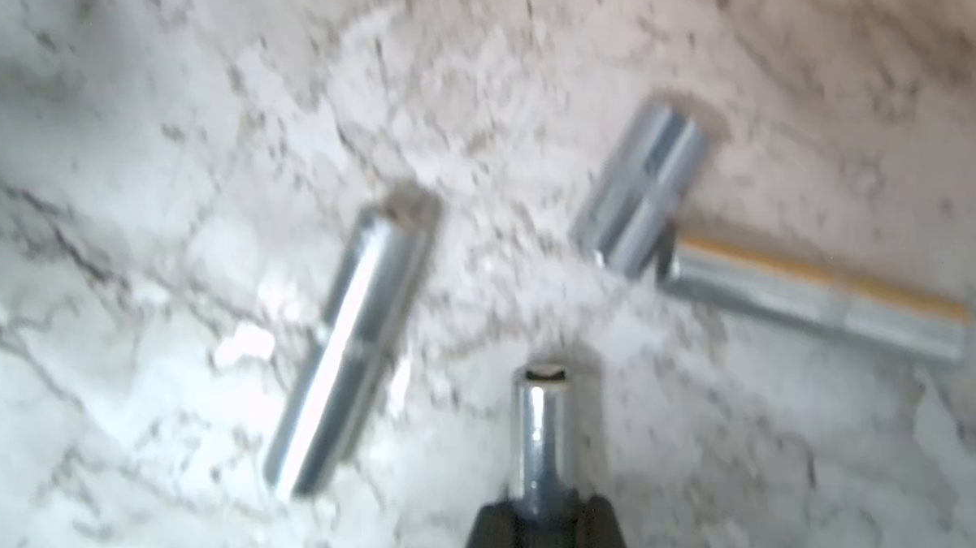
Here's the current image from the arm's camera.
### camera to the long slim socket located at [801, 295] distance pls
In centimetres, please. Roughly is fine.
Approx. 9 cm

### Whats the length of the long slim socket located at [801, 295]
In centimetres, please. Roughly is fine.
Approx. 5 cm

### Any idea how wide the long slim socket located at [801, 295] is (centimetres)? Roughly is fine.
Approx. 1 cm

